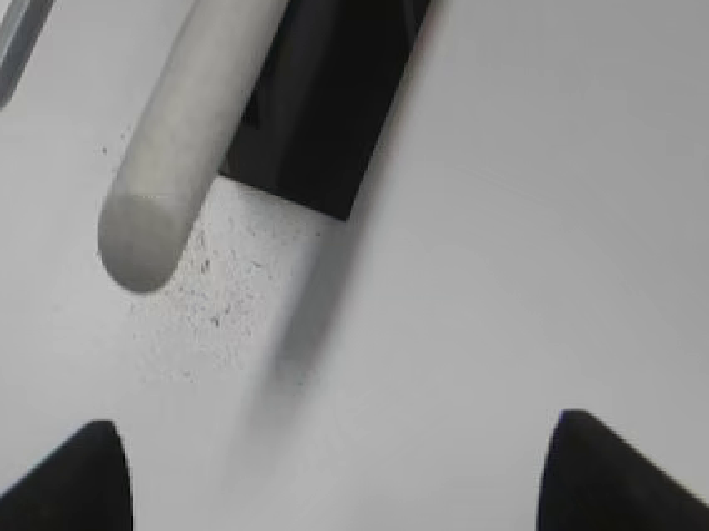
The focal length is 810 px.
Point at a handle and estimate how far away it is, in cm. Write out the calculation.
Position in the image: (192, 114)
Edges: (155, 88), (236, 124)
Size in the image = sqrt((236 - 155)^2 + (124 - 88)^2) = 89 px
Physical size ≈ 1.9 cm
Depth = focal length * physical size / size in the image = 810 * 1.9 / 89 = 17.3 cm
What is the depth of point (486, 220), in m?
0.329
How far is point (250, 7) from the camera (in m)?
0.180
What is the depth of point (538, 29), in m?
0.338
